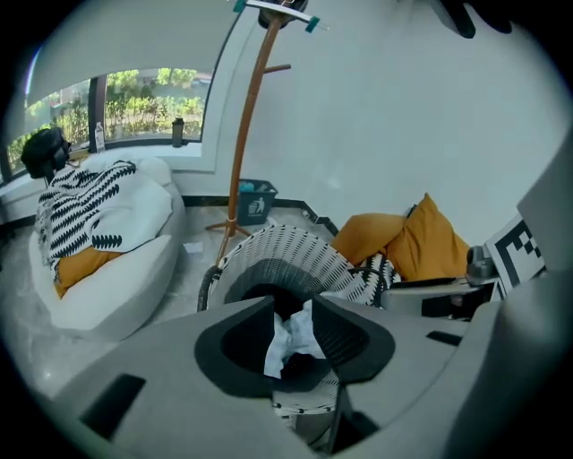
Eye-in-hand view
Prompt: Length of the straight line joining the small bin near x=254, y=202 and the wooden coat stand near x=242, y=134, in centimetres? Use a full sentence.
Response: Between the small bin near x=254, y=202 and the wooden coat stand near x=242, y=134, the distance is 46.6 cm.

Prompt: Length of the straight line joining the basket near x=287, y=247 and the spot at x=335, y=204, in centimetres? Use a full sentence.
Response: Between the basket near x=287, y=247 and the spot at x=335, y=204, the distance is 84.2 cm.

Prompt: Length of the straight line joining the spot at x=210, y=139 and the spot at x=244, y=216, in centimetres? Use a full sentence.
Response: Between the spot at x=210, y=139 and the spot at x=244, y=216, the distance is 52.8 cm.

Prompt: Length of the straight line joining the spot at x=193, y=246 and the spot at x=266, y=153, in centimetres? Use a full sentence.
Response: Between the spot at x=193, y=246 and the spot at x=266, y=153, the distance is 75.4 cm.

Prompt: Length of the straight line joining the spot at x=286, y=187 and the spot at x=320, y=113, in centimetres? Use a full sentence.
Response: Between the spot at x=286, y=187 and the spot at x=320, y=113, the distance is 64.4 cm.

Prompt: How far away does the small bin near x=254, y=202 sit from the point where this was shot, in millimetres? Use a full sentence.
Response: Along the camera's viewing axis, the small bin near x=254, y=202 is 823 mm out.

